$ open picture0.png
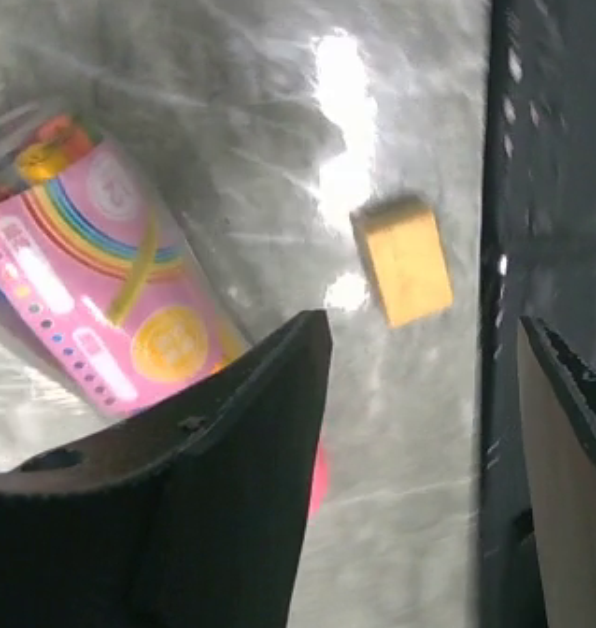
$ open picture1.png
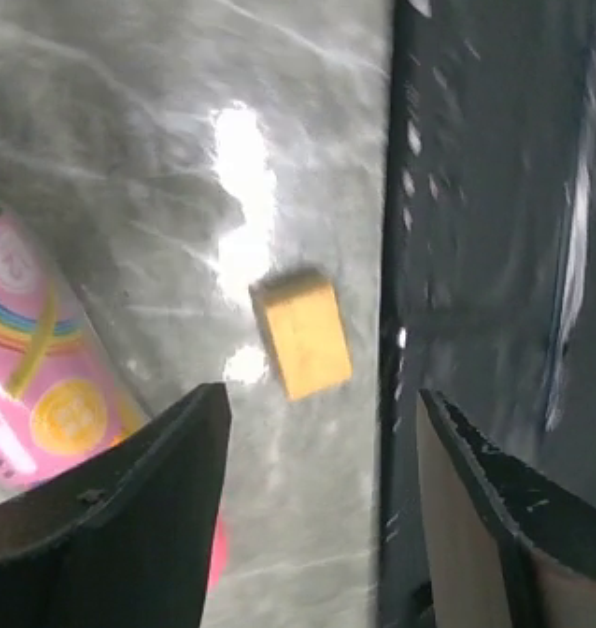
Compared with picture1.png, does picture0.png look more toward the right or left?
left
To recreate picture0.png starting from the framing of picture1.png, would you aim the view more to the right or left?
left
